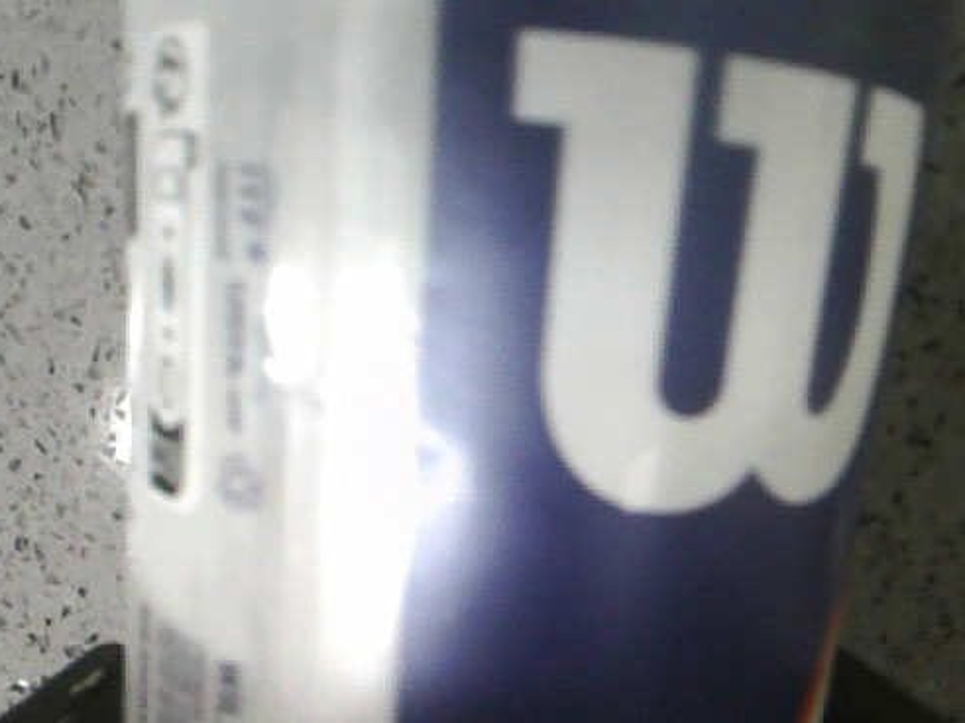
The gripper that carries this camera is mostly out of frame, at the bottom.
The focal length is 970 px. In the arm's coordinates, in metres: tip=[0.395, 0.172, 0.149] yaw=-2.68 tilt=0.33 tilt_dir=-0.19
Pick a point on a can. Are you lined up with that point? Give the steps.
Can: at (511, 285)
Where the gripper would land: (480, 714)
Offset right in the picture ≈ 0.015 m
Offset up in the picture ≈ 0.051 m
Picture right, in the arm's axes = (cos(yaw), sin(yaw)) = (cos(-2.68), sin(-2.68)) = (-0.895, -0.445)
Picture up, in the arm's axes = (-sin(yaw), cos(yaw)) = (0.445, -0.895)
Move = offset right · picture right + offset up · picture up = 0.015 · (-0.895, -0.445) + 0.051 · (0.445, -0.895) = (0.009, -0.052) m
Target = tip + move = (0.395, 0.172) + (0.009, -0.052) = (0.404, 0.120) m
Distance to move = √(0.009² + (-0.052)²) = 0.053 m
Lined up (within 0.02 m)? 0.053 ≥ 0.02, so no
